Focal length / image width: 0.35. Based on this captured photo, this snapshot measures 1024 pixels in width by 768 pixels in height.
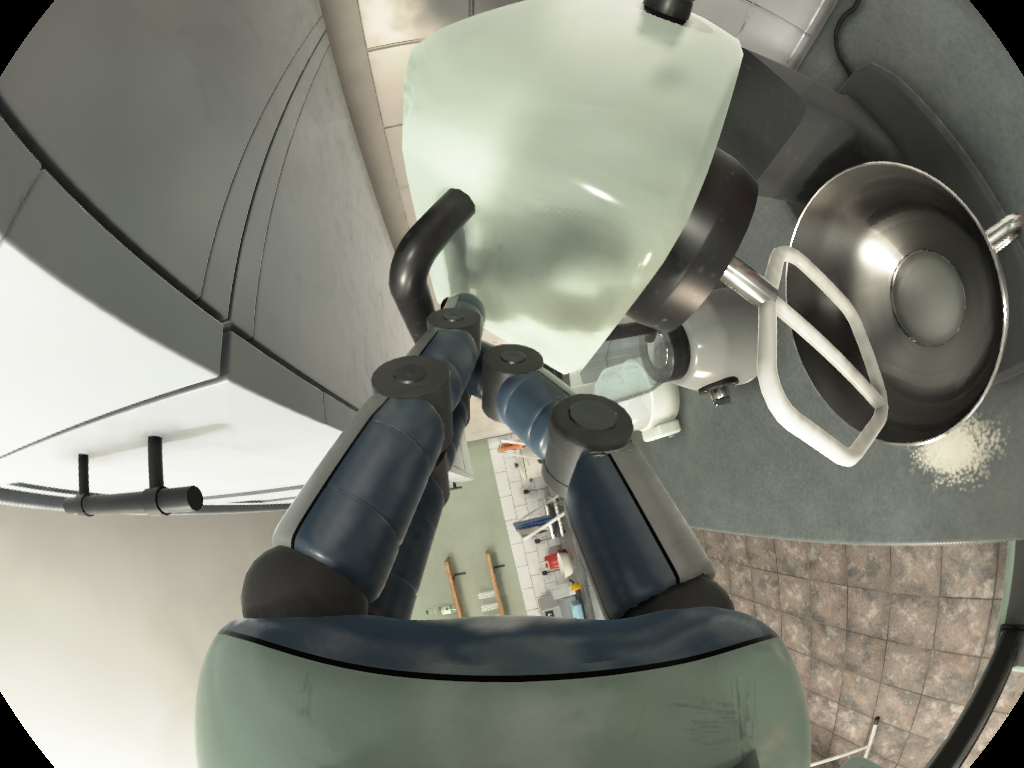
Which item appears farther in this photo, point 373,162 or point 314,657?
point 373,162

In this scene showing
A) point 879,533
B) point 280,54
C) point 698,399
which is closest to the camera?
point 280,54

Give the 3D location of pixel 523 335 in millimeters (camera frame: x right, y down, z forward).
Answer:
(5, -21, 154)

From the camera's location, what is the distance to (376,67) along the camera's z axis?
0.762 feet

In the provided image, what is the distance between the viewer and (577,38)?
91mm

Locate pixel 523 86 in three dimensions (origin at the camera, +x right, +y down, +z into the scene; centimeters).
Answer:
(0.3, -8.3, 7.6)

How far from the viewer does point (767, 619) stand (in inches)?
56.14

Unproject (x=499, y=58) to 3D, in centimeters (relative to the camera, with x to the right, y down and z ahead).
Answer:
(-0.4, -10.2, 8.1)

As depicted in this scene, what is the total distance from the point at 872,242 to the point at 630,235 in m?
0.360

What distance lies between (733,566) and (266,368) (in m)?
2.558

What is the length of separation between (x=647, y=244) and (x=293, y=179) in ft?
0.619

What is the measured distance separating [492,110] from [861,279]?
0.391 m

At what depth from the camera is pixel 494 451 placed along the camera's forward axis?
2.896m

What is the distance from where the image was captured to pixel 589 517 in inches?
2.53

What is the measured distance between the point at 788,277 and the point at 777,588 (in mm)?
2076

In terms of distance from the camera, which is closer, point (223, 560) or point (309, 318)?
point (309, 318)

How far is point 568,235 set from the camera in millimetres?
85

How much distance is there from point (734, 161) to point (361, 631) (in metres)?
0.166

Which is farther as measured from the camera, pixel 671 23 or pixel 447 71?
pixel 671 23

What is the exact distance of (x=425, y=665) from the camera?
0.085 feet

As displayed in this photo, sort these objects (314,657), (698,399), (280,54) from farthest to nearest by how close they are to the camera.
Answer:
(698,399), (280,54), (314,657)

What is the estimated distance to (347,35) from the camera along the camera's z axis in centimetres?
18.9

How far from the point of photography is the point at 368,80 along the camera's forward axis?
245 millimetres
